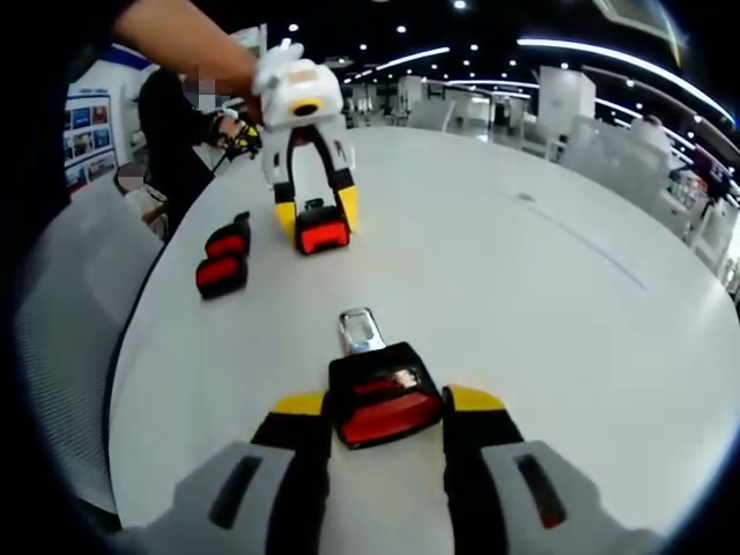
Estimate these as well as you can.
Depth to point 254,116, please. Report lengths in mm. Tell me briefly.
Roughly 201 mm.

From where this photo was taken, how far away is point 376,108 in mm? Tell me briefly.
4720 mm from the camera.

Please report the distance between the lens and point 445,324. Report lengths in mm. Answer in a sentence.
I'd estimate 167 mm.

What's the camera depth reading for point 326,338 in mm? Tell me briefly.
164 mm.

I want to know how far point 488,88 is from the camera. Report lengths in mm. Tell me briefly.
Close to 3824 mm.

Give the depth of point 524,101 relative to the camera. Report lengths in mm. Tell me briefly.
3472 mm.

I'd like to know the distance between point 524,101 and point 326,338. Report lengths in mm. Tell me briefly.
Approximately 6147 mm.

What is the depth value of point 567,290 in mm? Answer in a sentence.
Its depth is about 182 mm.

